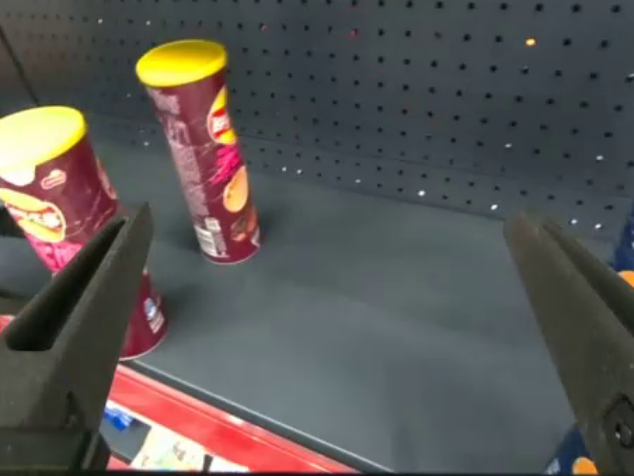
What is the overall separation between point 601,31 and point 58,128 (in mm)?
389

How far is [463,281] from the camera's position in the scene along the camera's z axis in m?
0.43

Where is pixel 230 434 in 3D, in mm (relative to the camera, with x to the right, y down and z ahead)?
(-66, 148, 344)

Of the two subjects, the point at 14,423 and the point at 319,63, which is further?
the point at 319,63

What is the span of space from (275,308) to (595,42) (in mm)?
334

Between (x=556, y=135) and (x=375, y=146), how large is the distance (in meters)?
0.17

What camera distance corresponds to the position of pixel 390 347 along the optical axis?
1.237 feet

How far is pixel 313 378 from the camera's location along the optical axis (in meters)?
0.36

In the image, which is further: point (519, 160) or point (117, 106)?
point (117, 106)

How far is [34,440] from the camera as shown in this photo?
5.9 cm

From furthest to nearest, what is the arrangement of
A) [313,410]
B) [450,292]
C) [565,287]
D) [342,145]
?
[342,145] > [450,292] > [313,410] > [565,287]

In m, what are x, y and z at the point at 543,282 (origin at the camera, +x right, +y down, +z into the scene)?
(0.049, 0.010, 0.104)

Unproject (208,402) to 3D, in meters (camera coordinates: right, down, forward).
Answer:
(-0.086, 0.129, 0.357)

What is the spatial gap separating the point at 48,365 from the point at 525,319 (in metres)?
0.39

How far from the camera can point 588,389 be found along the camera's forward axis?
8.9 cm

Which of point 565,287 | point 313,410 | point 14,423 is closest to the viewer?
point 14,423

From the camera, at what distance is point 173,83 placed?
0.33 m

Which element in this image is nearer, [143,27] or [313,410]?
[313,410]

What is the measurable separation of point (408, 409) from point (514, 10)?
12.46 inches

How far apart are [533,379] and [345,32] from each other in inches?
13.19

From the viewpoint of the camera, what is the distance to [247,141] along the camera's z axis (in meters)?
0.56

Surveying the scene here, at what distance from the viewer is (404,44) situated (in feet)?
1.36

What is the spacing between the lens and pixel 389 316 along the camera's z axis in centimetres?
40.1
